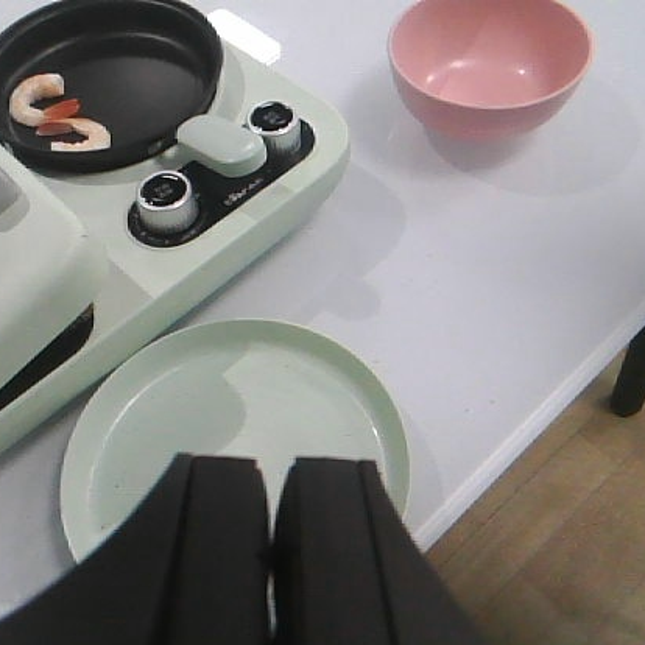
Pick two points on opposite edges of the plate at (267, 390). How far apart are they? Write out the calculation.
True size ≈ 17.8 cm
Edges: (66, 451), (393, 405)
Size in pixels = √((393 - 66)² + (451 - 405)²) = 330 px
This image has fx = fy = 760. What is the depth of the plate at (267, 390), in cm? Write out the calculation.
Distance from the camera = focal length · true size / size in pixels = 760 · 17.8 / 330 = 41.0 cm
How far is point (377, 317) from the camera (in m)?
0.471
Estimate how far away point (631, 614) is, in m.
1.110
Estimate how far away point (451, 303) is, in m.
0.473
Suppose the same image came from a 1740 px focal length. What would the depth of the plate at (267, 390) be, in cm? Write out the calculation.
Distance from the camera = focal length · true size / size in pixels = 1740 · 17.8 / 330 = 93.9 cm
